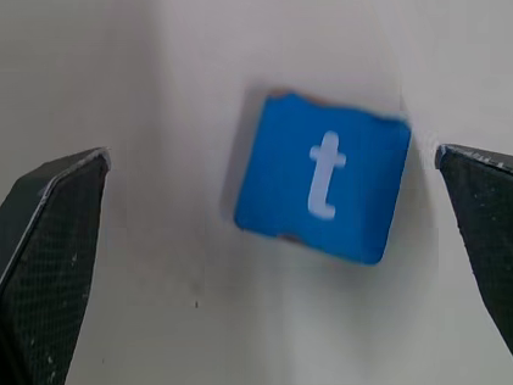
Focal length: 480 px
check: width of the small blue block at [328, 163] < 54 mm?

yes

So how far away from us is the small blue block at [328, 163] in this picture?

103 mm

